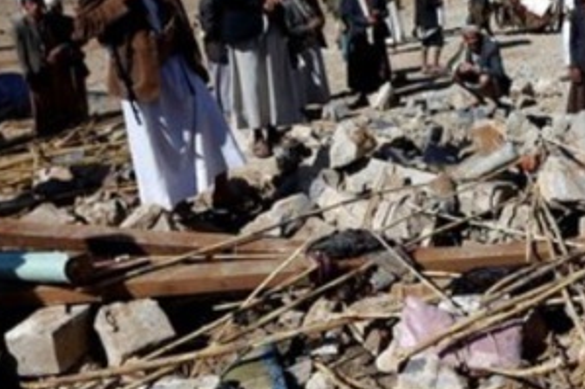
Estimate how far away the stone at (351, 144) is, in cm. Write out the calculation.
Opposite edges: (349, 119), (348, 169)
True size ≈ 30.9 cm
Size in pixels = √((349 − 348)² + (169 − 119)²) = 50 px
Focal length ≈ 780 px
Depth = focal length × true size ÷ size in pixels = 780 × 30.9 ÷ 50 = 482.0 cm
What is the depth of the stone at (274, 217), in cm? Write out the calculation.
Opposite edges: (247, 234), (302, 192)
True size ≈ 34.3 cm
Size in pixels = √((302 − 247)² + (234 − 192)²) = 69 px
Depth = focal length × true size ÷ size in pixels = 780 × 34.3 ÷ 69 = 387.7 cm
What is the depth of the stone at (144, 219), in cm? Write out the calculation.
Opposite edges: (120, 223), (175, 226)
True size ≈ 27.6 cm
Size in pixels = √((175 − 120)² + (226 − 223)²) = 55 px
Depth = focal length × true size ÷ size in pixels = 780 × 27.6 ÷ 55 = 391.4 cm
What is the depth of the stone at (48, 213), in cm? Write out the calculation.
Opposite edges: (22, 215), (77, 221)
True size ≈ 29.7 cm
Size in pixels = √((77 − 22)² + (221 − 215)²) = 55 px
Depth = focal length × true size ÷ size in pixels = 780 × 29.7 ÷ 55 = 421.2 cm
